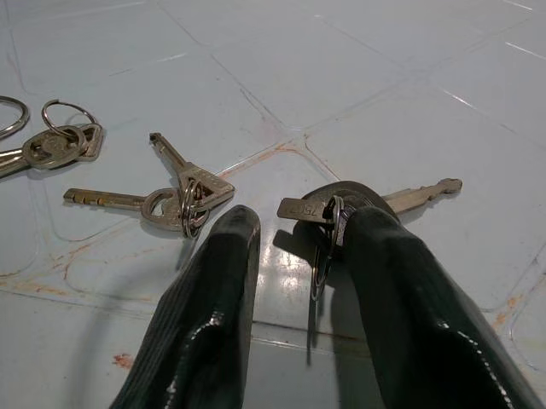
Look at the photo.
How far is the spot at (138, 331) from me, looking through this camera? 10.0 centimetres
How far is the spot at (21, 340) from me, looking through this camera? 9.7 centimetres
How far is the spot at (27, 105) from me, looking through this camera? 17.8 centimetres
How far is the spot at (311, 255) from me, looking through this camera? 12.0 centimetres
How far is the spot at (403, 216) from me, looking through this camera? 13.2 centimetres
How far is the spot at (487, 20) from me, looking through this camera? 28.3 centimetres
